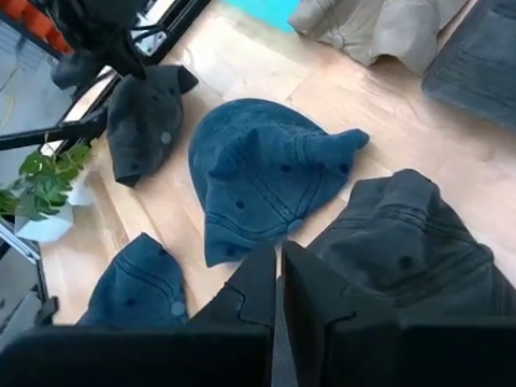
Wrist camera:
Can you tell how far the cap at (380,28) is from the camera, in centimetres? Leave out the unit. 32.6
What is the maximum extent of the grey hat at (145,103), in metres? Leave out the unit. 0.178
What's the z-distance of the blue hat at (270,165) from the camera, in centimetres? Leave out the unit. 35.9
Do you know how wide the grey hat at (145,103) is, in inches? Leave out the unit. 4.3
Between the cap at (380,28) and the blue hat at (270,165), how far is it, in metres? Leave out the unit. 0.165
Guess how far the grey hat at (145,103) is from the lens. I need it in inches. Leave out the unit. 19.8
